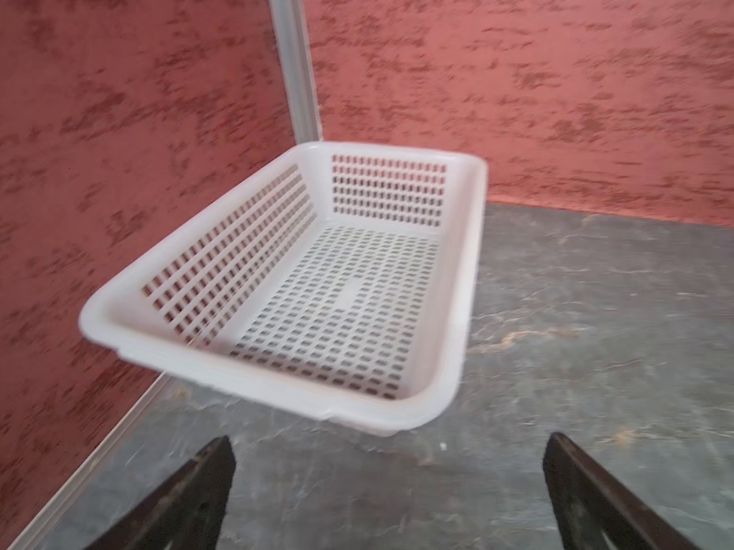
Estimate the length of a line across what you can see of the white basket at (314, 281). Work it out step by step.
Physical size ≈ 26.4 cm
Opposite edges: (141, 256), (471, 301)
Size in pixels = √((471 − 141)² + (301 − 256)²) = 333 px
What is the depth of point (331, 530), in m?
0.210
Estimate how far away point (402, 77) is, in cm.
48.5
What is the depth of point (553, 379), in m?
0.285
